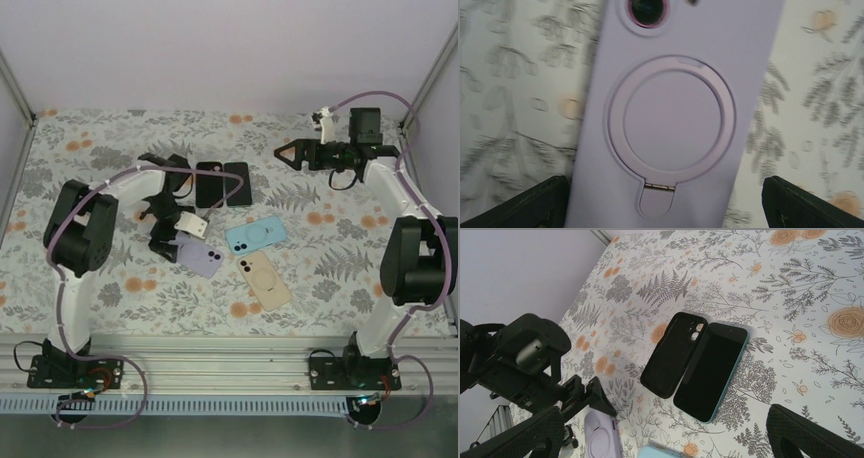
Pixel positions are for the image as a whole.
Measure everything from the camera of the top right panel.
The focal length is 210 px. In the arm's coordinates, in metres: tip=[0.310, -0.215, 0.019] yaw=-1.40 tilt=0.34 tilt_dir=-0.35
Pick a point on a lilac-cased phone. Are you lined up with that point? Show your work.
Lilac-cased phone: pixel (674, 119)
Where the gripper would land: (666, 187)
Gap right in the image ≈ 0.003 m
Gap up in the image ≈ 0.032 m
Image right, in the arm's axes = (cos(yaw), sin(yaw)) = (cos(-1.40), sin(-1.40)) = (0.170, -0.985)
Image up, in the arm's axes = (-sin(yaw), cos(yaw)) = (0.985, 0.170)
Move = gap right × image right + gap up × image up = 0.003 × (0.170, -0.985) + 0.032 × (0.985, 0.170) = (0.032, 0.002) m
Goal = tip + move = (0.310, -0.215) + (0.032, 0.002) = (0.342, -0.213) m
Distance to move = √(0.032² + 0.002²) = 0.032 m
Lined up (within 0.02 m)? 0.032 ≥ 0.02, so no
